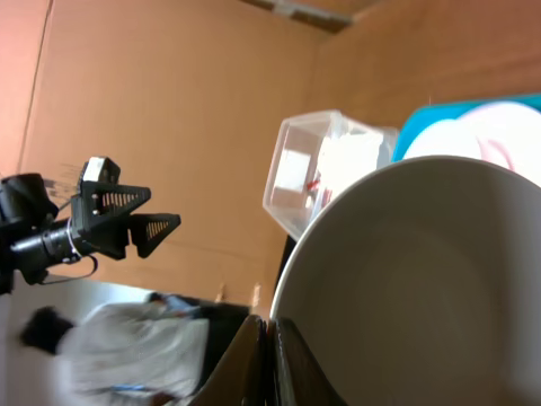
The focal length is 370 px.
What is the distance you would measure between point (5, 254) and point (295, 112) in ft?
2.570

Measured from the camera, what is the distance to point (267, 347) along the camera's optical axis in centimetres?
8.5

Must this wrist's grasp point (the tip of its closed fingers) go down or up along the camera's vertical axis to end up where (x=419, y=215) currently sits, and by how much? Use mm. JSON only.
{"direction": "up", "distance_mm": 30}

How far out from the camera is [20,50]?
2.960 ft

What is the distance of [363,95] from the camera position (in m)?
0.655

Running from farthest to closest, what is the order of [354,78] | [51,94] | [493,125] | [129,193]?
1. [51,94]
2. [354,78]
3. [129,193]
4. [493,125]

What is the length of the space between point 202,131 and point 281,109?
0.230m

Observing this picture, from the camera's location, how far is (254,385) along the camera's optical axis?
6.3cm

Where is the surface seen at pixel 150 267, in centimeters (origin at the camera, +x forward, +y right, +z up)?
(103.7, -34.1, -18.4)

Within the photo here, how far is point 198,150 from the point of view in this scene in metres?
1.012

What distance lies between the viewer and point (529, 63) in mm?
327

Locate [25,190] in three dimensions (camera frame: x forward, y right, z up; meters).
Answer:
(0.466, -0.316, 0.017)

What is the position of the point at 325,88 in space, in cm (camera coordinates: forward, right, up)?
(86.6, 13.0, 27.1)

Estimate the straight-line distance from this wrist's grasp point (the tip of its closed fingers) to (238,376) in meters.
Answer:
0.033

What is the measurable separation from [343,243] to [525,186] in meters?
0.062

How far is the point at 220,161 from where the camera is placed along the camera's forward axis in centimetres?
102.7

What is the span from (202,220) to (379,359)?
93.7cm

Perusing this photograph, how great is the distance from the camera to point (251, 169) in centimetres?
104.6

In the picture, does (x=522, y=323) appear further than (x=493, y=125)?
No

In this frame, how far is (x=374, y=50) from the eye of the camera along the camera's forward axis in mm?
647

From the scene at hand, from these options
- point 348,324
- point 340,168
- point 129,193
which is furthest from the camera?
point 340,168

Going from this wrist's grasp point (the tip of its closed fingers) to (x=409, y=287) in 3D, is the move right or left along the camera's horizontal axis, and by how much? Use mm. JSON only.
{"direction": "right", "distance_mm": 54}

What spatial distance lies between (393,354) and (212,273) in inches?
38.27

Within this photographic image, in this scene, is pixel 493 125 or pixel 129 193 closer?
pixel 493 125

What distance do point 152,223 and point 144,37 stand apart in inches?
24.97

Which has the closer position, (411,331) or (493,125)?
(411,331)

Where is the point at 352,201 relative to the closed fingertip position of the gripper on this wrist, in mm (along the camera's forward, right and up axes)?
(26, 28, 35)
